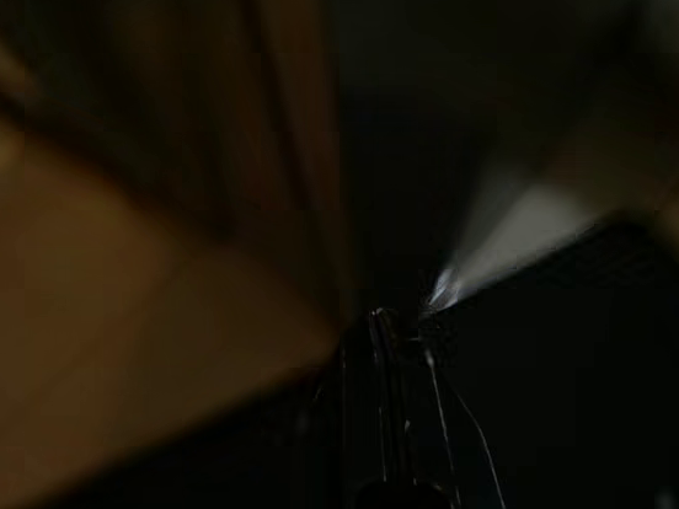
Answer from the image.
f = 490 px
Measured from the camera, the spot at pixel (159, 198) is 89.1 cm away.
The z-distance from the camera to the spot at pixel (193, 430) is 73.9 cm.
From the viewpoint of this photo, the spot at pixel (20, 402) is 78.9 cm away.
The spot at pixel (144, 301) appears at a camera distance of 83.3 cm.
